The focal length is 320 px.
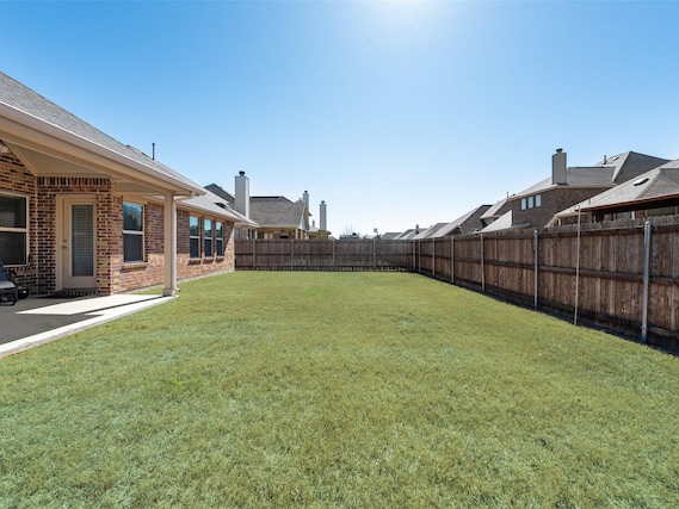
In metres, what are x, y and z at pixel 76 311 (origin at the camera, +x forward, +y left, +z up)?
(5.87, 4.76, -1.04)

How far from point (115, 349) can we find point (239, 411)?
249 centimetres

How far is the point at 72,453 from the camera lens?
2.02 m

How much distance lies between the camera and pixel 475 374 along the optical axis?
129 inches

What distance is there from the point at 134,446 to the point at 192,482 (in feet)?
2.01

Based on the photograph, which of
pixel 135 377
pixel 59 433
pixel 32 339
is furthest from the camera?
pixel 32 339

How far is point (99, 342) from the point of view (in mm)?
4287

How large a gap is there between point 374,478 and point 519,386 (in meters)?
1.91

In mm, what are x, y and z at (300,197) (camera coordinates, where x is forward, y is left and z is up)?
(35611, 4337, 6354)

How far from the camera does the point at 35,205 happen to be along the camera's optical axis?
24.1 ft

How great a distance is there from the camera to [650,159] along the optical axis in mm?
21317

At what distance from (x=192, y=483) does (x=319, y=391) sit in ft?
4.17

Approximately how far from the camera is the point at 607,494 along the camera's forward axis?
1698 mm

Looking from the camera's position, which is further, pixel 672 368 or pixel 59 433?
pixel 672 368

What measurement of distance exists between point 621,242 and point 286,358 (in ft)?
17.6

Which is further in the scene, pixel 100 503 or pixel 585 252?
pixel 585 252

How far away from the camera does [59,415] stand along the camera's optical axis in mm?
2465

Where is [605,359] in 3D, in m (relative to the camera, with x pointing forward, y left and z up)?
(3.78, -3.17, -1.25)

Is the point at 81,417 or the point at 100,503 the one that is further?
the point at 81,417

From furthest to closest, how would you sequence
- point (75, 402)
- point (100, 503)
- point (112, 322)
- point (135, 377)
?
point (112, 322) → point (135, 377) → point (75, 402) → point (100, 503)

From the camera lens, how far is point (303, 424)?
234 centimetres

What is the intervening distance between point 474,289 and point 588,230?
4.78 meters

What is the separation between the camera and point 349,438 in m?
2.18
